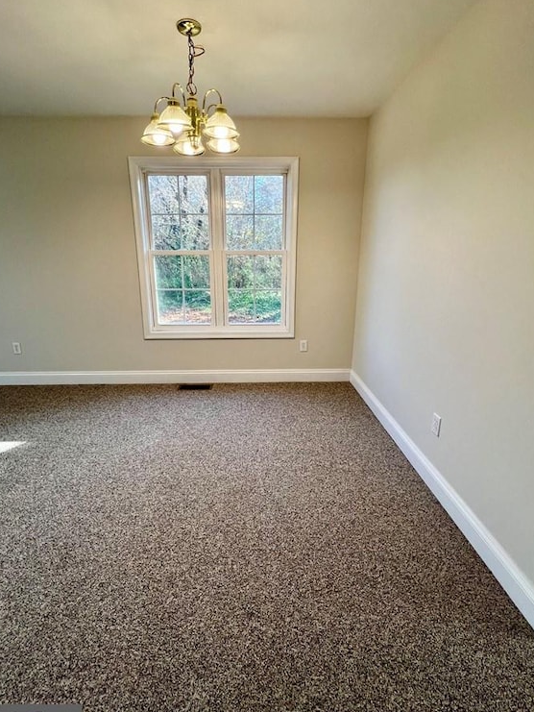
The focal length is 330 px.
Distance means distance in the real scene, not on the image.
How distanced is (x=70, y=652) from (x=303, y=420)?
75.6 inches

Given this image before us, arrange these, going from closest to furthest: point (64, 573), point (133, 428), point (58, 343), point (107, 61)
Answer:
point (64, 573) < point (107, 61) < point (133, 428) < point (58, 343)

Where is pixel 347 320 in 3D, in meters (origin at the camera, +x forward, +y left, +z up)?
(3.37, -0.81, 0.37)

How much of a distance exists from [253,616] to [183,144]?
7.09 ft

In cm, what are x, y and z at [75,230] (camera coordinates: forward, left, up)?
(295, 179, 118)

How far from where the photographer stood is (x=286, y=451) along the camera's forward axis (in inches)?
93.4

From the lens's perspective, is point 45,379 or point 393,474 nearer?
point 393,474

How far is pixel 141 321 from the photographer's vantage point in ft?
10.7

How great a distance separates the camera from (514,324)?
1377mm

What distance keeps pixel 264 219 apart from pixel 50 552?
2.92 meters

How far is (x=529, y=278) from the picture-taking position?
4.24 feet

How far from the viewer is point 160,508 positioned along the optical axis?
1.85 metres

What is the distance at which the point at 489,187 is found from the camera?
1.47 metres

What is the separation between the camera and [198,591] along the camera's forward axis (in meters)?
1.42

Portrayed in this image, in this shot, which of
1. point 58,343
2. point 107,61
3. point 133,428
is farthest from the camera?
point 58,343

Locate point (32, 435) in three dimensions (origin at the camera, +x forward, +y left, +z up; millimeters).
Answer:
(2476, 1780, -595)

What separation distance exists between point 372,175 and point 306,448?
7.64 ft

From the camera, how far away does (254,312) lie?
3.43 metres

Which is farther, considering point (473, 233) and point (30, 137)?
point (30, 137)

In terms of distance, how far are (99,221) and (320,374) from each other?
2617mm

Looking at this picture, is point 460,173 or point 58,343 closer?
point 460,173

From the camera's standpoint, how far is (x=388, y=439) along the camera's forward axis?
2.54 m

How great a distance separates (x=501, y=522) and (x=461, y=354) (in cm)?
76
